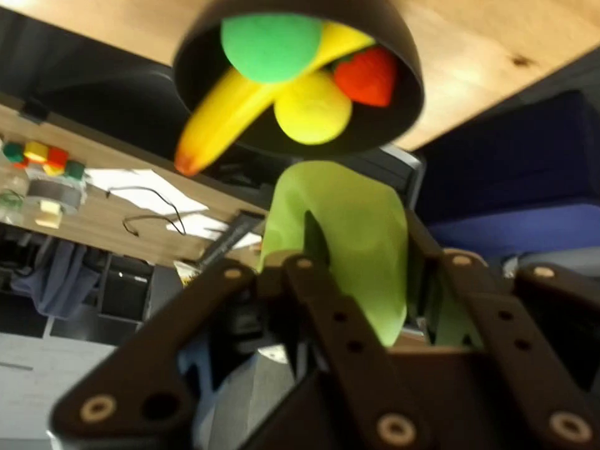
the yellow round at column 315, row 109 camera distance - 34.1 cm.
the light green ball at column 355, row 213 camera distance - 15.6 cm.
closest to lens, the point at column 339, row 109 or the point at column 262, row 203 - The point at column 339, row 109.
